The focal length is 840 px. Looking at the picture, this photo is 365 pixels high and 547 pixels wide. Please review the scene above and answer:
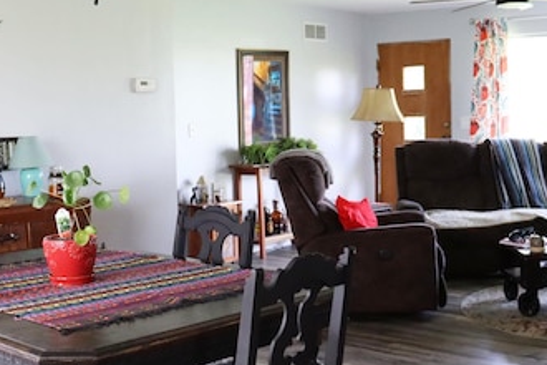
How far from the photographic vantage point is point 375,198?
9186 mm

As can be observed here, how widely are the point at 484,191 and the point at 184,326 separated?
5.37m

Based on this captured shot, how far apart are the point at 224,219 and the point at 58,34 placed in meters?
2.26

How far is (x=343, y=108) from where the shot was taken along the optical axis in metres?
9.30

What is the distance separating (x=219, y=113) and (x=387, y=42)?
2.80 m

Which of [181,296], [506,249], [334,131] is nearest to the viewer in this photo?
[181,296]

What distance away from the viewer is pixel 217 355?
2.27m

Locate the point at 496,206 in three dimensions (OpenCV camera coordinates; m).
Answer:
(1.88, 0.20, 7.11)

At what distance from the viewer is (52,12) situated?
4.92 meters

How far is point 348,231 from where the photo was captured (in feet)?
17.3

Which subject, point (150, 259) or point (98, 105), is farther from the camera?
point (98, 105)

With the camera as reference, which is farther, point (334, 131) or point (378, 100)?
point (334, 131)

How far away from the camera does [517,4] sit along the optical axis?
6311 millimetres

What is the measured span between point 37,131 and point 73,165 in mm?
319

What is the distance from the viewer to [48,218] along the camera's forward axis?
4.46 meters

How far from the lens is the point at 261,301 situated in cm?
200

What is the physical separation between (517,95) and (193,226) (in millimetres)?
6358

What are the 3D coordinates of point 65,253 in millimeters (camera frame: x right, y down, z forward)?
(-681, 230, 2736)

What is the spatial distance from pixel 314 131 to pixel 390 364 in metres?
4.63

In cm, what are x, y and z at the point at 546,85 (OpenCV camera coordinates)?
(284, -101, 875)

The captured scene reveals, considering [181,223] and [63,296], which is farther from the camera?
[181,223]

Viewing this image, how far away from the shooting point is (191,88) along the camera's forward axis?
24.0ft

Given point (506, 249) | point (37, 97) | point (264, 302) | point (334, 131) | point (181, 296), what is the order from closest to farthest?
point (264, 302) → point (181, 296) → point (37, 97) → point (506, 249) → point (334, 131)
